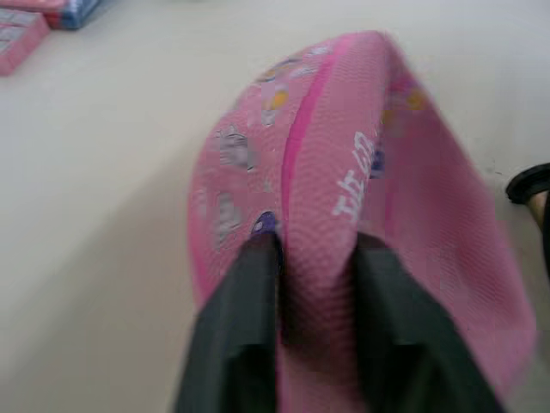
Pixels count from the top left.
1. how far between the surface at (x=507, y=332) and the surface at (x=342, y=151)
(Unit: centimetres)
Just about 12.1 centimetres.
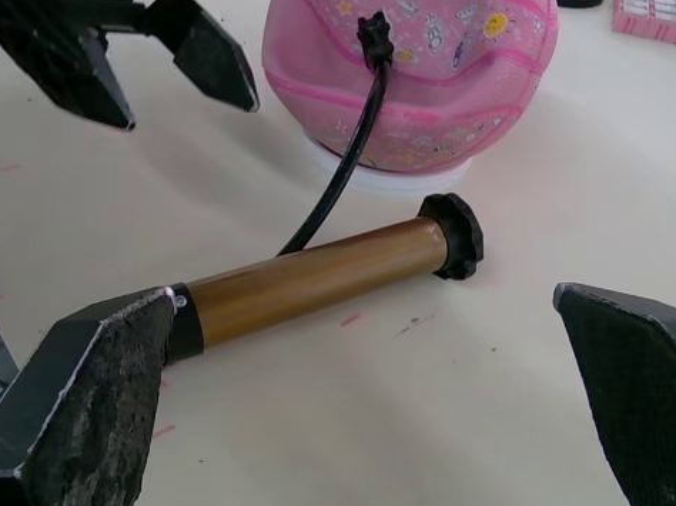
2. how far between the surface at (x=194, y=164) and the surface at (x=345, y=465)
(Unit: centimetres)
Just about 21.9 centimetres.
